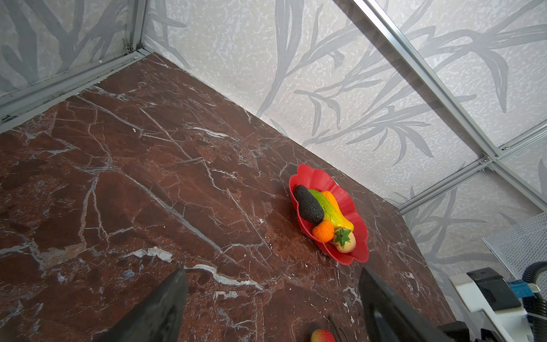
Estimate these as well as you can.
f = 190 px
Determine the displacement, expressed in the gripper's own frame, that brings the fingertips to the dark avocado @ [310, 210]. 3.6 inches right, then 7.3 inches down, then 11.4 inches forward
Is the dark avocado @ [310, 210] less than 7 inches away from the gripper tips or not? No
